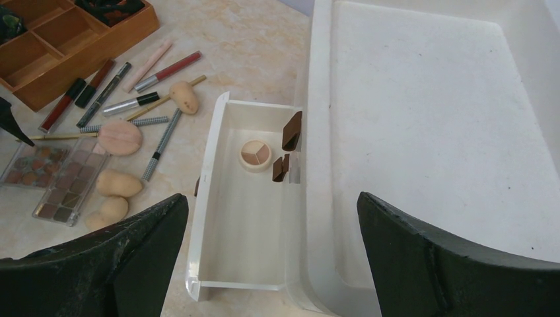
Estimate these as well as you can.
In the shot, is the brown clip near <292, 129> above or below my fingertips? Above.
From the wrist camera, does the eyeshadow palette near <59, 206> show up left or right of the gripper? Left.
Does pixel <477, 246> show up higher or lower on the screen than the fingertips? Lower.
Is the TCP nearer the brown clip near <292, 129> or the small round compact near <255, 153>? The brown clip.
